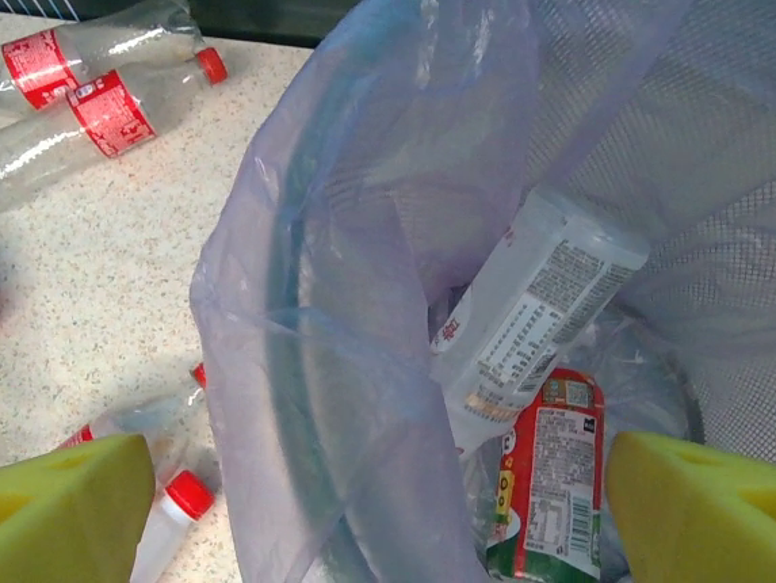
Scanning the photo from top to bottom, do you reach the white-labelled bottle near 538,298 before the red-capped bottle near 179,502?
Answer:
yes
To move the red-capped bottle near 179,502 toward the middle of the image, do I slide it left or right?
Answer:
right
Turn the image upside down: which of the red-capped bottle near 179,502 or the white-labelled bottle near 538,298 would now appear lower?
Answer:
the white-labelled bottle
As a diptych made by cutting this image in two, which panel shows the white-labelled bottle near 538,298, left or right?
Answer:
right
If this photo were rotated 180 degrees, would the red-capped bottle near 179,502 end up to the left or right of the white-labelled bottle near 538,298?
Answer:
right
